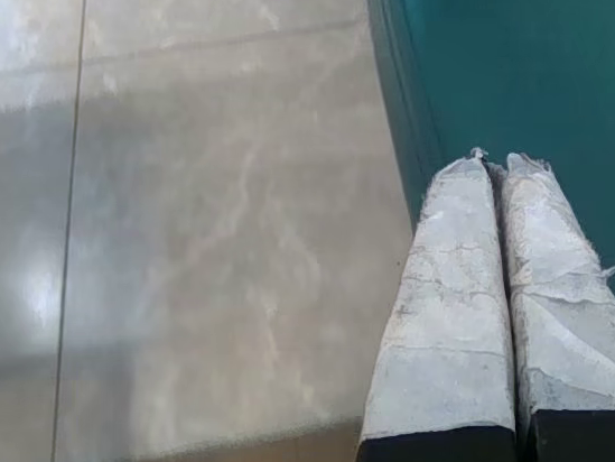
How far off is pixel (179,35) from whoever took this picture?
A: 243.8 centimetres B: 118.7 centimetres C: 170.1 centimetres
B
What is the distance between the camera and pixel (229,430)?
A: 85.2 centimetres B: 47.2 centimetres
A
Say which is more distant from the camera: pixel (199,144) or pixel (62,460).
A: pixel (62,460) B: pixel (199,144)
B
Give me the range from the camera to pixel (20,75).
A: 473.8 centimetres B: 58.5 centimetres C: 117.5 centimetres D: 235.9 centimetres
C
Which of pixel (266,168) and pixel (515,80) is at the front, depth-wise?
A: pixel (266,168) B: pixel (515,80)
B
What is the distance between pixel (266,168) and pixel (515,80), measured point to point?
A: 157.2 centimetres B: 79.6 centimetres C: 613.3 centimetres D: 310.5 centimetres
B
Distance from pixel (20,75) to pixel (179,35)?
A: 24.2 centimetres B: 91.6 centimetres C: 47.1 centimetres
A
